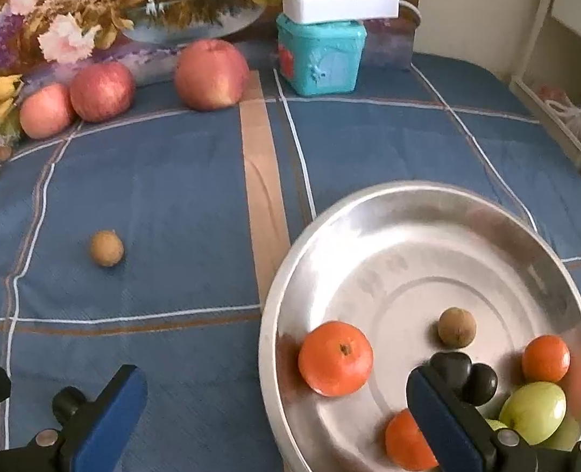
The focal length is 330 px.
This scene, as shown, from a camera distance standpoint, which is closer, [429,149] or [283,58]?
[429,149]

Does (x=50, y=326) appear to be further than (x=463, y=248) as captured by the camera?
No

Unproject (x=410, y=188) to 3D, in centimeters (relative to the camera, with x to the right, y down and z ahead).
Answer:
(8.6, -3.5, 22.7)

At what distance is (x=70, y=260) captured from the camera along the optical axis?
22.1 cm

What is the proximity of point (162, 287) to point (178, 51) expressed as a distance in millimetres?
312

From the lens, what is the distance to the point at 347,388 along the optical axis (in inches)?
6.19

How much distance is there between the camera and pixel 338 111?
0.33 m

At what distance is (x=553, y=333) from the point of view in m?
0.19

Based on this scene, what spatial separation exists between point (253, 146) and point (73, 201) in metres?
0.17

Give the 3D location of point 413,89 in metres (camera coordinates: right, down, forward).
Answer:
(0.161, -0.195, 0.383)

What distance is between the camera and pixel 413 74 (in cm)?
41.4

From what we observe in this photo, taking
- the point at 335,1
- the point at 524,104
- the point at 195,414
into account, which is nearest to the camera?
the point at 195,414

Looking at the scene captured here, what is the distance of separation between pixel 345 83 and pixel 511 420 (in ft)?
1.18

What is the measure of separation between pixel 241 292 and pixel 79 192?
18.9cm

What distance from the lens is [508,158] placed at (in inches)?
12.51

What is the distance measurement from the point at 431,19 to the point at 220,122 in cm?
41.1

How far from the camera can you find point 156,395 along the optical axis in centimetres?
17.0

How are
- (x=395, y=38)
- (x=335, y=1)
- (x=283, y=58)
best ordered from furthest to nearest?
(x=395, y=38), (x=283, y=58), (x=335, y=1)

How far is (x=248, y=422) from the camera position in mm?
165

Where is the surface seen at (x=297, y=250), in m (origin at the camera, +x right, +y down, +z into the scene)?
(0.004, 0.008, 0.194)

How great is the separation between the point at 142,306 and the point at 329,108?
0.27 m

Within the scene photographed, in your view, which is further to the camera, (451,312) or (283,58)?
(283,58)

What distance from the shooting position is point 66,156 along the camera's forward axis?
29.2 centimetres
